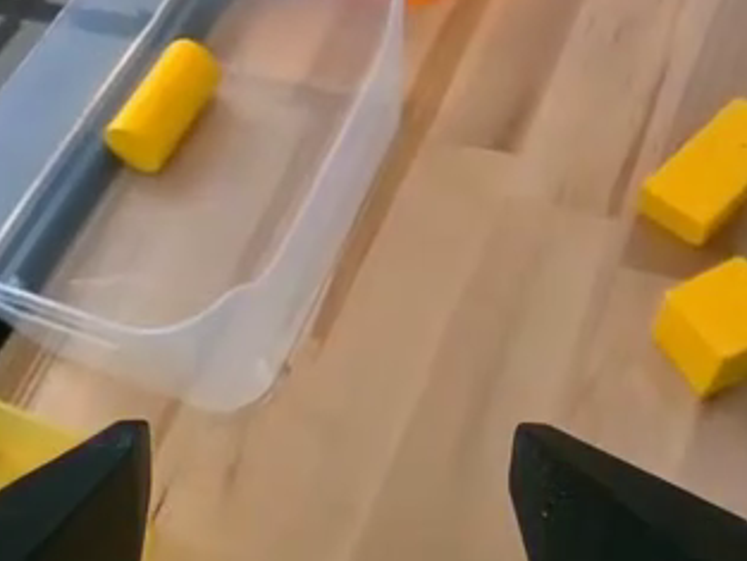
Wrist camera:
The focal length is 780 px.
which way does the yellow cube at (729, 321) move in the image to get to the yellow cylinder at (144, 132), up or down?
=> Up.
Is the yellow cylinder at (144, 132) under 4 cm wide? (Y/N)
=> Y.
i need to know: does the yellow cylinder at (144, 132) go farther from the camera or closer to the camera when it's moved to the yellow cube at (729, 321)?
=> Closer.
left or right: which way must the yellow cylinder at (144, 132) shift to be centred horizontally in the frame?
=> Right.
